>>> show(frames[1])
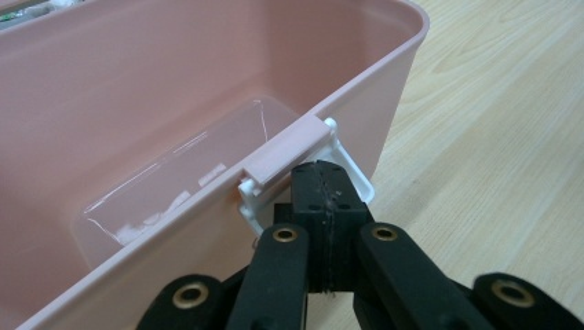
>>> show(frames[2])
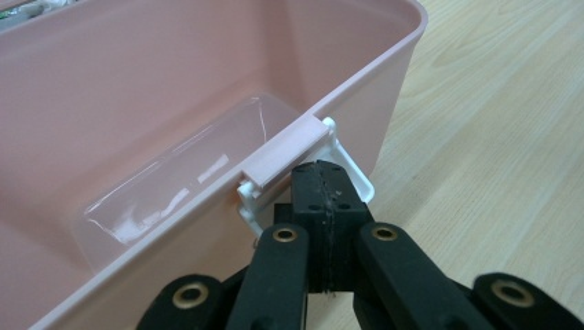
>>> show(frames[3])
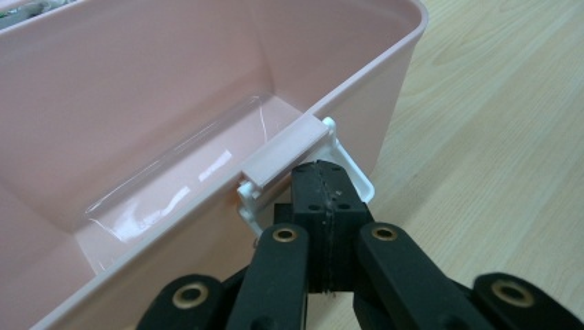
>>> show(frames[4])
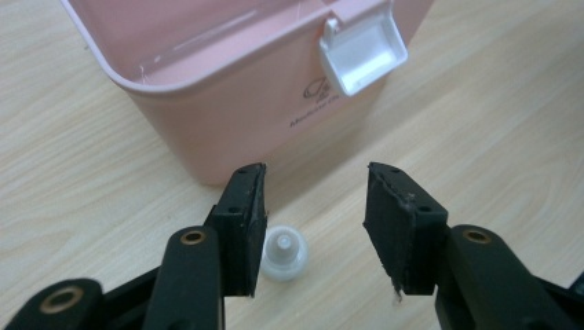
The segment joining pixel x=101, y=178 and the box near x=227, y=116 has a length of 14.1 cm.
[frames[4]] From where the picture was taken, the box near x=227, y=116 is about 14.9 cm away.
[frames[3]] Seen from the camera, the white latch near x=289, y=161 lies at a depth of 9.4 cm.
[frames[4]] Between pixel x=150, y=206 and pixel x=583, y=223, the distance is 33.7 cm.
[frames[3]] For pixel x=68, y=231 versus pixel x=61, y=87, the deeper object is pixel x=68, y=231.
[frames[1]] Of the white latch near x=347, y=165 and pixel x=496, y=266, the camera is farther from pixel x=496, y=266.
